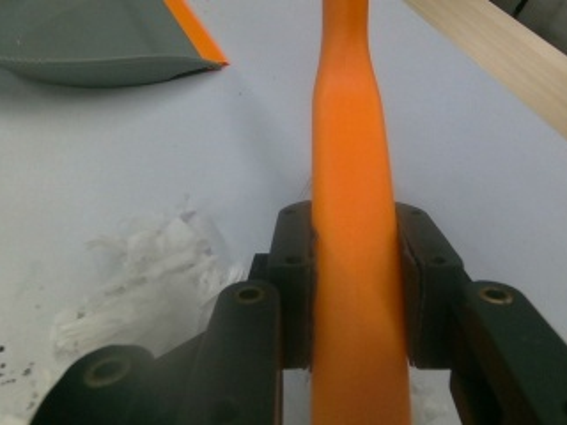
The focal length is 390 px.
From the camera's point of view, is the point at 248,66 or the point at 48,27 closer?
the point at 248,66

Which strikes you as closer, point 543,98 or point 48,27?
point 543,98

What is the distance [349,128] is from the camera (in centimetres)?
8.7

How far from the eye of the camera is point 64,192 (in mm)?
208

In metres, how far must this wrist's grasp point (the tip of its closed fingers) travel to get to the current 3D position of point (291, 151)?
0.115

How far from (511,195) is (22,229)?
9.80 inches

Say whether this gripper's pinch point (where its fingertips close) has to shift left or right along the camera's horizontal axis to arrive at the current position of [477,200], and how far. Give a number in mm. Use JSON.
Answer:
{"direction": "right", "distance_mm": 84}

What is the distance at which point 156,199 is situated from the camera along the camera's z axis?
8.02 inches

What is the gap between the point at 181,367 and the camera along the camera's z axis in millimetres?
64

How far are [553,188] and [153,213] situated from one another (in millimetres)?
214

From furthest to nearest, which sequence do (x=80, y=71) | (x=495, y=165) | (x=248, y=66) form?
(x=248, y=66), (x=80, y=71), (x=495, y=165)

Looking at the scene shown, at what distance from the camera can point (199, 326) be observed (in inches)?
6.58

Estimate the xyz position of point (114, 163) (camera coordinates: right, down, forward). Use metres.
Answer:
(-0.091, -0.027, 0.218)

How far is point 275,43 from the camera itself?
0.273 m

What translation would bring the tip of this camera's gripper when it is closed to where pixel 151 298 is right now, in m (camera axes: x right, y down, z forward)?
(-0.076, 0.032, 0.064)

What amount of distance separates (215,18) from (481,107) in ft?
0.658

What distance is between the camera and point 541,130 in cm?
22.1

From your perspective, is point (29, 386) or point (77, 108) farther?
point (77, 108)

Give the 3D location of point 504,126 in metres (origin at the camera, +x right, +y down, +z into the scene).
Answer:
(0.135, -0.053, 0.224)

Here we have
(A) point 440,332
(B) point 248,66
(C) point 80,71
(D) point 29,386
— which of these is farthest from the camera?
(B) point 248,66

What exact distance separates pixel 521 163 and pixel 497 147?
0.016 meters

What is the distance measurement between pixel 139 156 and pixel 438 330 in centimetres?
19.1

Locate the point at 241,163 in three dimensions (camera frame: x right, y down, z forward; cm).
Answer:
(-2.2, -2.7, 21.4)

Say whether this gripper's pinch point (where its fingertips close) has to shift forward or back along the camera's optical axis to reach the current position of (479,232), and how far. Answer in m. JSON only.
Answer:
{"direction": "forward", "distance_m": 0.075}

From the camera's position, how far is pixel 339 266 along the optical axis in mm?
83

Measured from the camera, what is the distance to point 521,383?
0.046m

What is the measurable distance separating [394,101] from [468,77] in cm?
6.0
